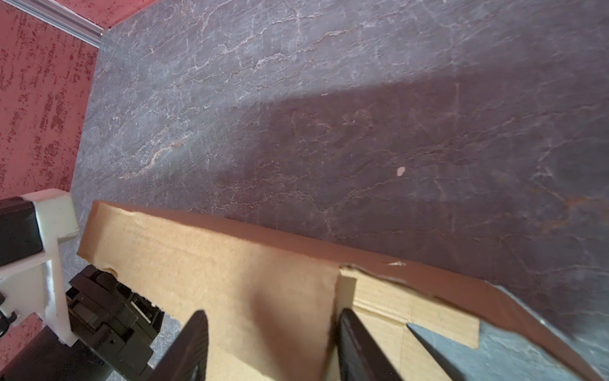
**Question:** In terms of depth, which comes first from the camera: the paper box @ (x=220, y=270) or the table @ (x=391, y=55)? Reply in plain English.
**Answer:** The paper box is closest.

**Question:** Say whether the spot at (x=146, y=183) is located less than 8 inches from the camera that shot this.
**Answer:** No

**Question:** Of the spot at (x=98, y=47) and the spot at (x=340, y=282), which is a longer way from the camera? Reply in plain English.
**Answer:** The spot at (x=98, y=47) lies farther out.

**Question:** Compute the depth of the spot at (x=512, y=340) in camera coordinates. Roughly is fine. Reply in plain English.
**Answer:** Looks like 7 inches.

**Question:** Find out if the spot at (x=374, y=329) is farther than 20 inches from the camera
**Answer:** No

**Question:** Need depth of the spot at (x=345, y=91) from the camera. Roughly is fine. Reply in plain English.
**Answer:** Close to 10 inches.

